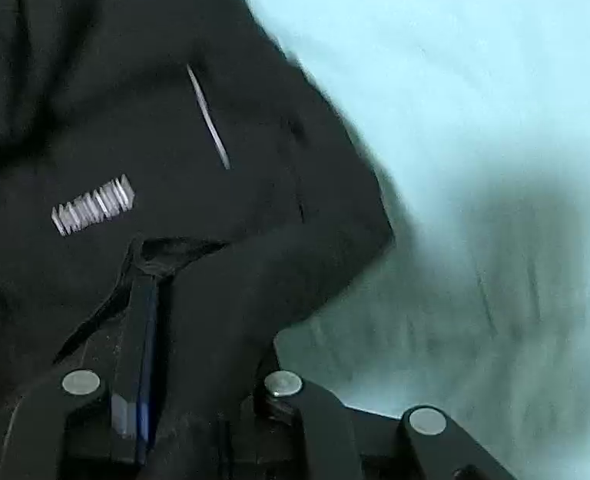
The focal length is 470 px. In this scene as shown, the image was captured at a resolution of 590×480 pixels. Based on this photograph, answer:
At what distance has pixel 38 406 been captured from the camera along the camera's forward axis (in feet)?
0.22

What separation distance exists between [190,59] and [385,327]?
218 millimetres

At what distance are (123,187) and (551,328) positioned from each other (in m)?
0.30

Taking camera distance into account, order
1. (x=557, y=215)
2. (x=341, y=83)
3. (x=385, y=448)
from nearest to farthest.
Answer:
(x=385, y=448), (x=557, y=215), (x=341, y=83)

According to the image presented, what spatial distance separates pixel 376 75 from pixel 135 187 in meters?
0.19

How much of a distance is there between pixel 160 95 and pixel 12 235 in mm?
178

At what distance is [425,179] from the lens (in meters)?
0.28

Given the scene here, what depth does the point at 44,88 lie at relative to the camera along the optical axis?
0.32 meters

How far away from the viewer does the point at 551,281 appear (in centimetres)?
24.3

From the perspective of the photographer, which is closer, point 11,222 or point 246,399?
point 246,399

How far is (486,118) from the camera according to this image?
10.82 inches

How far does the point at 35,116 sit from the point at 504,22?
360mm

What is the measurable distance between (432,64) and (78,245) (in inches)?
11.21

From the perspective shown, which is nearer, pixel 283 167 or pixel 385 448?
pixel 385 448

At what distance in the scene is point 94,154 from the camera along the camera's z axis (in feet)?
1.11

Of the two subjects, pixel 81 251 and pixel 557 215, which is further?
pixel 81 251

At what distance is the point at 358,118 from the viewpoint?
298 millimetres

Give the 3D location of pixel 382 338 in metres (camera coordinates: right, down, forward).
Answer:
(0.053, 0.057, 0.268)

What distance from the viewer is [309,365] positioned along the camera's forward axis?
277 mm

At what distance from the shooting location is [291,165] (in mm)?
281

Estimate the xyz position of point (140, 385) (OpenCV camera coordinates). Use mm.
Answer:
(-27, 27, 81)

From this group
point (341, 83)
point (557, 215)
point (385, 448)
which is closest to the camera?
point (385, 448)

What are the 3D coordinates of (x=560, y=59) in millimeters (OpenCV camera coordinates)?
(180, -104, 255)
